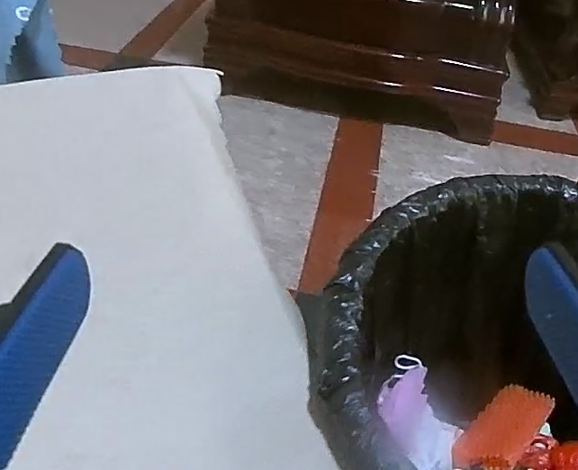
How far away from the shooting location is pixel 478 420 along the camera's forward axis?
498mm

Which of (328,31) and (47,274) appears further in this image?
(328,31)

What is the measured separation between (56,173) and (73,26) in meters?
1.549

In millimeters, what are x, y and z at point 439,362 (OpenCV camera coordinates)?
(140, 126, 508)

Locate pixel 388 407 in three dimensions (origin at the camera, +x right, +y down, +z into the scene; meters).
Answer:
(0.079, 0.145, 0.438)

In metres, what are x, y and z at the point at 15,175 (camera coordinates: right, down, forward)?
(-0.242, -0.042, 0.448)

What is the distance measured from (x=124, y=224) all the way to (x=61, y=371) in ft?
0.455

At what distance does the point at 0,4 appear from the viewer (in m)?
0.784

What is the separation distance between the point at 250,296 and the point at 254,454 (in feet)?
0.393

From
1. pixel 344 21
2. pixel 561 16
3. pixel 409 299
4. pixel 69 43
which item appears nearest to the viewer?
pixel 409 299

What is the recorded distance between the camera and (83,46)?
1632 millimetres

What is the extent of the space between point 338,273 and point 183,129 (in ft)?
0.799

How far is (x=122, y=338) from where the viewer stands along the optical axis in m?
0.351

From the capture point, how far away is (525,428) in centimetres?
47.8

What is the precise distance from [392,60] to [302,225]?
0.493 m

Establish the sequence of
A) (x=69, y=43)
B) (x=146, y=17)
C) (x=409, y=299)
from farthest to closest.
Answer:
(x=146, y=17), (x=69, y=43), (x=409, y=299)

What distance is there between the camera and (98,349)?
1.124 ft

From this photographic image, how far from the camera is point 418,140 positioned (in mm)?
1404

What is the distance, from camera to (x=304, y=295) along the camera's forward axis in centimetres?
103.4

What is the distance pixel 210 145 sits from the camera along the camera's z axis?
1.682ft

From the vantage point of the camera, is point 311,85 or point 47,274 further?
point 311,85

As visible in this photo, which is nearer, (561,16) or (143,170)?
(143,170)

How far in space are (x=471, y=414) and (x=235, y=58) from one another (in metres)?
1.139
